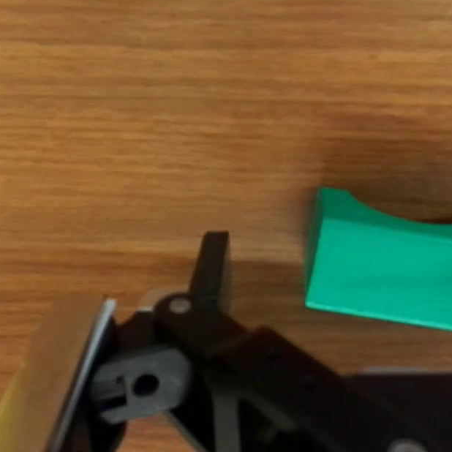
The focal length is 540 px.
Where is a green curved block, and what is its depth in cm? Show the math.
Position in the image: (419, 273)
Edge pixels: (406, 322), (422, 223)
Size in the image = sqrt((422 - 406)^2 + (322 - 223)^2) = 100 px
Actual size: about 2.9 cm
Distance from the camera = focal length * actual size / size in the image = 540 * 2.9 / 100 = 15.7 cm
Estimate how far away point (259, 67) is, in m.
0.17
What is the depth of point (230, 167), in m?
0.18
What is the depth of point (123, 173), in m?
0.18
